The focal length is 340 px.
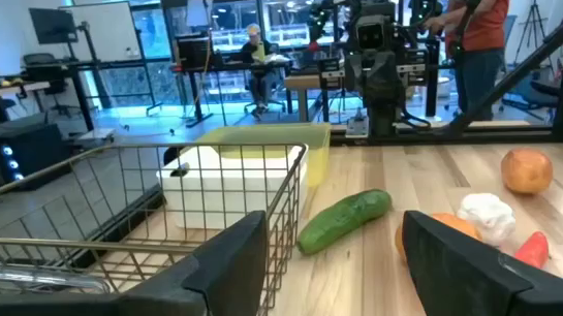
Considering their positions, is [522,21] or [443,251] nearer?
[443,251]

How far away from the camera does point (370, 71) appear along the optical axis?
1.746ft

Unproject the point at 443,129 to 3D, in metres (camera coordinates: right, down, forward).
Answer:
(0.355, -0.062, 0.709)

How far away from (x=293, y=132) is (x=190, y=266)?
0.67 meters

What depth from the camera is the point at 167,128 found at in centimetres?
384.4

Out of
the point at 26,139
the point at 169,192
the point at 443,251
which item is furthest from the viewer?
the point at 26,139

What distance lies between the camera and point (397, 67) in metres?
0.55

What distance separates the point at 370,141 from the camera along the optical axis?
733 mm

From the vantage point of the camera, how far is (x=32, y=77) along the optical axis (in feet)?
10.65

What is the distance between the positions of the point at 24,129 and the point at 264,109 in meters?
2.33

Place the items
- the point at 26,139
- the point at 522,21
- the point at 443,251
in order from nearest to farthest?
the point at 443,251
the point at 26,139
the point at 522,21

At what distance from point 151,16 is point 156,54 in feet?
1.47

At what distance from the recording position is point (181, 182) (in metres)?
0.44

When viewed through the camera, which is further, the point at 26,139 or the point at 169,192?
the point at 26,139

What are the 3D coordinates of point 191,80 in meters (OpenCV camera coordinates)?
(-0.998, -0.872, 3.860)

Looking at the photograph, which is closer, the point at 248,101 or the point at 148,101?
the point at 248,101

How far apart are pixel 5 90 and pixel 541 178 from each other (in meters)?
3.38

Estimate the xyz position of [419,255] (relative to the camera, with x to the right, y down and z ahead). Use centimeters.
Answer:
(3.8, 2.7, 8.9)

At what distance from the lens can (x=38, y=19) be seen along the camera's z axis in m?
3.13

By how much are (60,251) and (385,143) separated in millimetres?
601

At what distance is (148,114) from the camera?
14.674 ft

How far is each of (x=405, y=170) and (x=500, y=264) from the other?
21.59 inches

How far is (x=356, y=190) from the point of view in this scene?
532mm
